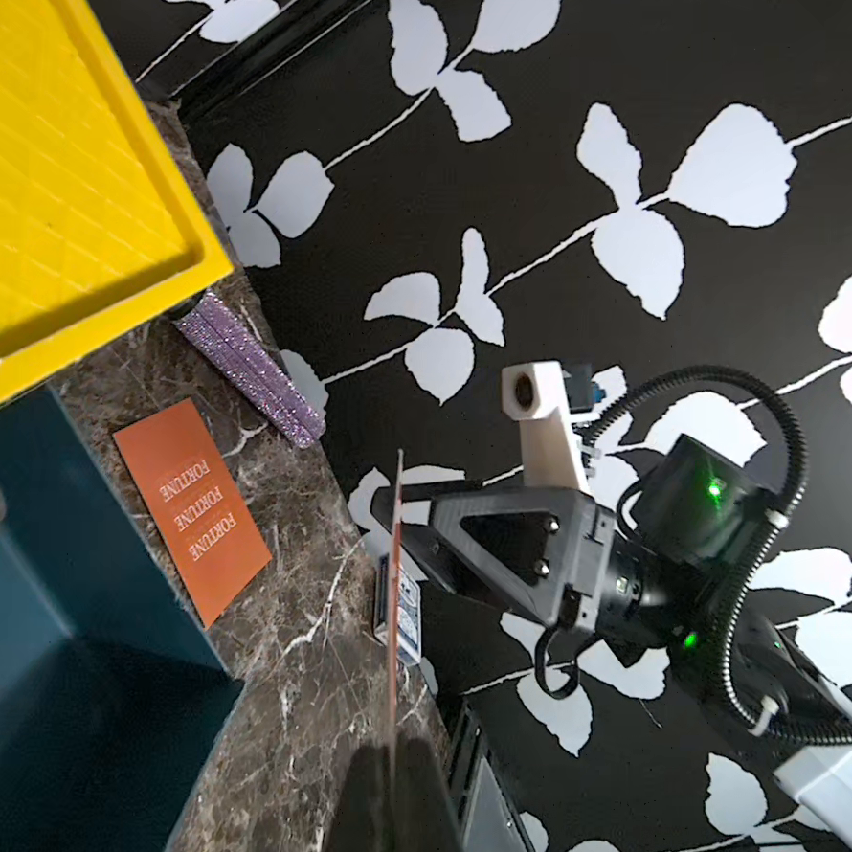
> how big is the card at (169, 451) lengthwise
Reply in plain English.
I'd put the card at (169, 451) at 5.5 in.
